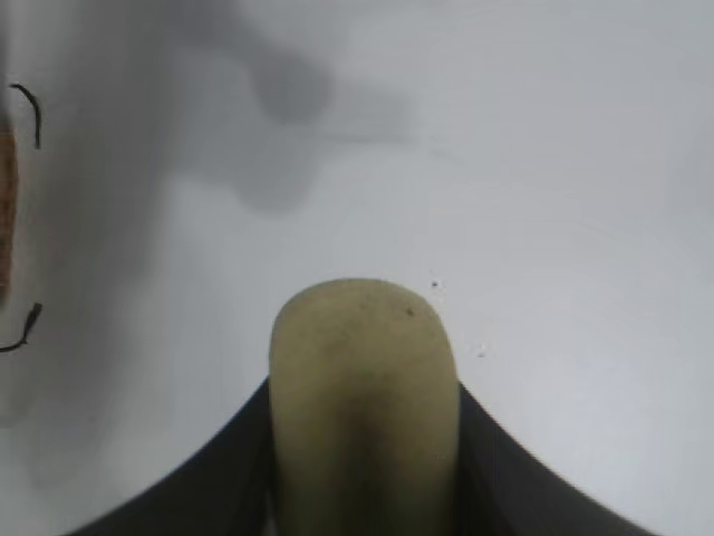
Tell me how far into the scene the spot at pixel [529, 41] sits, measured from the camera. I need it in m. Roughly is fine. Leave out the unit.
0.29
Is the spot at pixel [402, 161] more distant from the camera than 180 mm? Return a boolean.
True
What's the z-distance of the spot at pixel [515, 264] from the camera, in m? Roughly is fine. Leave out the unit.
0.29
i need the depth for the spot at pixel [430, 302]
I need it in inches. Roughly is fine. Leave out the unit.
12
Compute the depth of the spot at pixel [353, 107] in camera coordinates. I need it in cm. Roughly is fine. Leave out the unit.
30
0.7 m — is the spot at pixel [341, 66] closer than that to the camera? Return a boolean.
True
